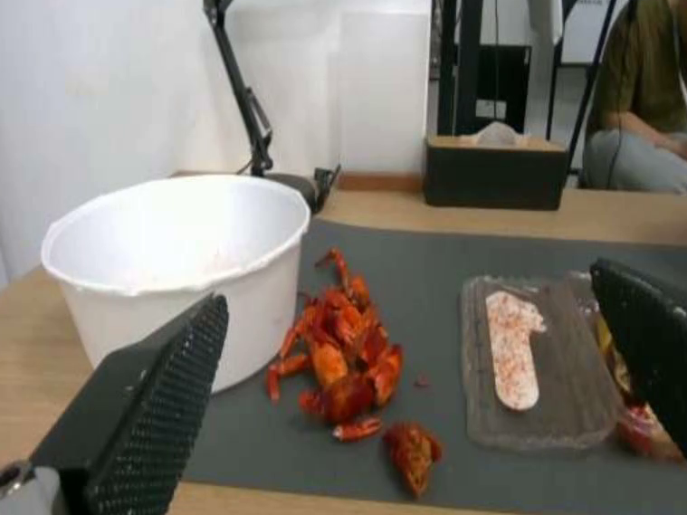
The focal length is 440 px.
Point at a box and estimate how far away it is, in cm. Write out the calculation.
Position in the image: (479, 176)
Edge pixels: (426, 169), (567, 174)
Apparent size = sqrt((567 - 426)**2 + (174 - 169)**2) = 141 px
True size ~ 23.0 cm
Distance = focal length * true size / apparent size = 440 * 23.0 / 141 = 71.8 cm
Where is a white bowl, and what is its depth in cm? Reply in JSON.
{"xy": [135, 254], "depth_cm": 46.5}
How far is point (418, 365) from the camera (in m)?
0.406
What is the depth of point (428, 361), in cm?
41.1
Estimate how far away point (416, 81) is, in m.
0.759
